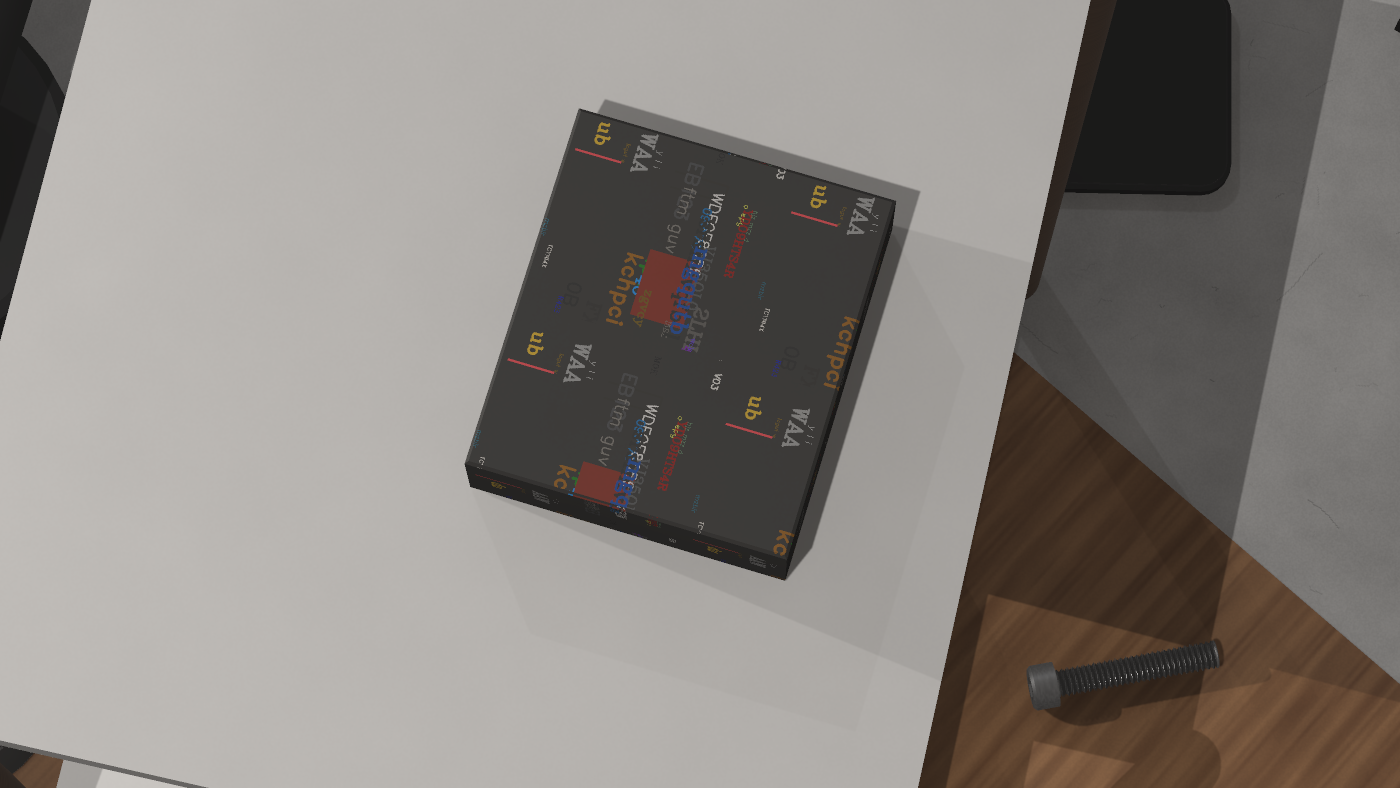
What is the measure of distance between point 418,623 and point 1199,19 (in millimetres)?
622

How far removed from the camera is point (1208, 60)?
1.671 m

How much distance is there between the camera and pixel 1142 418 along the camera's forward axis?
5.420 ft

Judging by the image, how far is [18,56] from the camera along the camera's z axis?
164.6cm

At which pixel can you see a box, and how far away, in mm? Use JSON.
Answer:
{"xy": [680, 344], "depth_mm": 1119}

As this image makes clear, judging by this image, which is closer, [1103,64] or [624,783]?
[624,783]

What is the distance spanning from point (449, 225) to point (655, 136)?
60 millimetres

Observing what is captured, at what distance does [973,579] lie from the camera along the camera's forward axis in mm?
1639

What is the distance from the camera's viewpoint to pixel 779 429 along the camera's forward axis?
1.114 meters

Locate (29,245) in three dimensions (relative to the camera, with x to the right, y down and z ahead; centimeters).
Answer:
(-16.3, -3.6, 115.4)

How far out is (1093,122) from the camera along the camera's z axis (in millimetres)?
1666

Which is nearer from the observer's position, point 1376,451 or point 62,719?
point 62,719

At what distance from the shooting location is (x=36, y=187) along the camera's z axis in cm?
163.5

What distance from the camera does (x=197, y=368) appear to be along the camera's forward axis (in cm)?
114.7

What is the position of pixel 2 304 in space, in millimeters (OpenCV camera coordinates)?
(-239, -31, 1628)

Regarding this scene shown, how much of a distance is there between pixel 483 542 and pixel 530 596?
17 millimetres

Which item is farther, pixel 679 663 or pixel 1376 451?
pixel 1376 451

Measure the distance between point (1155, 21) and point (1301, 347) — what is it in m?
0.126
